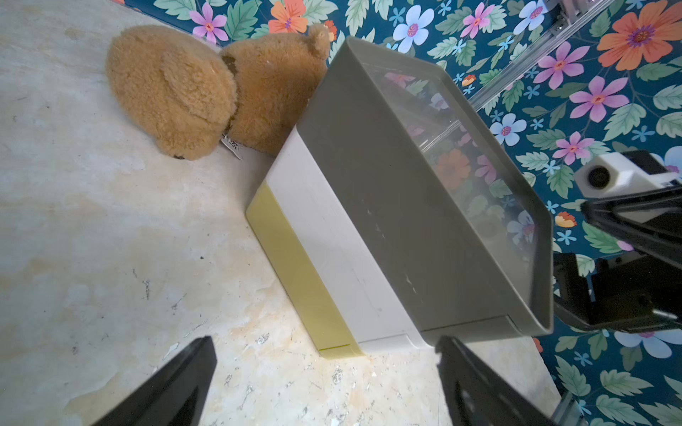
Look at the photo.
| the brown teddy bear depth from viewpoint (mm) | 214 |
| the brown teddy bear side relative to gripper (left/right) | left |
